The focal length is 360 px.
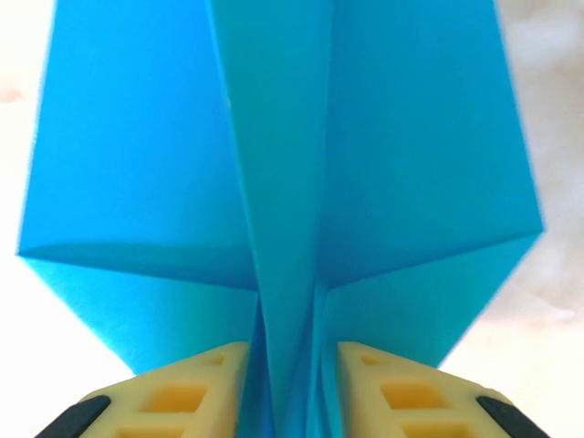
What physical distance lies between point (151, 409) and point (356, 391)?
38mm

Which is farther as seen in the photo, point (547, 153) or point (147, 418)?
point (547, 153)

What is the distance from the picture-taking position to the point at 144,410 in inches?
2.47

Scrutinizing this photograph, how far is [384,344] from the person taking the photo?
0.10m

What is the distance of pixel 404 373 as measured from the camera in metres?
0.07

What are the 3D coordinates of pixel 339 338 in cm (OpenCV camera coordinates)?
(1.3, 3.2, 9.8)

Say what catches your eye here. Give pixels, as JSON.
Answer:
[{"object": "plane", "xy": [411, 137]}]

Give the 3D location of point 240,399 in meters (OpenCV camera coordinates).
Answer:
(-0.011, 0.039, 0.078)

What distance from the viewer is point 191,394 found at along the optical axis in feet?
0.23

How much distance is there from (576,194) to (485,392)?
0.07 meters

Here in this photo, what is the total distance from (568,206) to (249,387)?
0.10 metres

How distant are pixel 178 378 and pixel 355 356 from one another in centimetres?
3.8

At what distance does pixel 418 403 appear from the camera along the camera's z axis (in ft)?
0.23

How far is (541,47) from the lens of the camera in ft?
0.30

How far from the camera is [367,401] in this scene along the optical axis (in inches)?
2.45

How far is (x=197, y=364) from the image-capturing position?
0.08m
